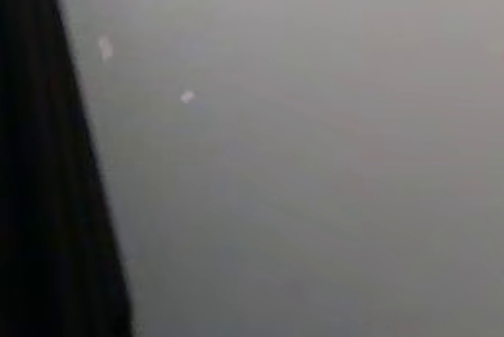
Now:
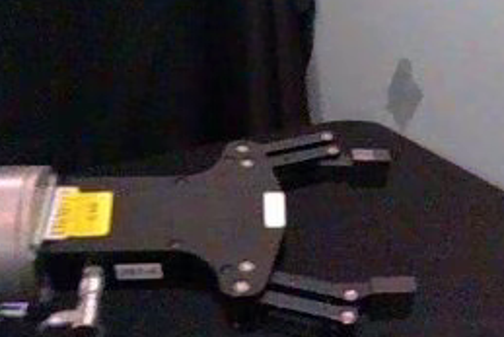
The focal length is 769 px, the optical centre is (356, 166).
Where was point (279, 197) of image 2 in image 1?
out of view
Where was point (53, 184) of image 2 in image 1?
out of view
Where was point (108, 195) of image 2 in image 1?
out of view
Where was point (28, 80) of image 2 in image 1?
out of view
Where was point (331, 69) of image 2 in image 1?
out of view
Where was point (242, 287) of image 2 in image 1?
out of view
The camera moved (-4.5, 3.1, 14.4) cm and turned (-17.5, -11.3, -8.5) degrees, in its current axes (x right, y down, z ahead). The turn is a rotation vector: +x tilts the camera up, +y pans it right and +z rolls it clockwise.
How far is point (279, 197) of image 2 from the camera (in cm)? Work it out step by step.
Same point in image 1: out of view, so can't triangulate
Depth by eye ≈ 32.5 cm
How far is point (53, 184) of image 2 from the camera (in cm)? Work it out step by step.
Same point in image 1: out of view, so can't triangulate
Depth by eye ≈ 32.0 cm
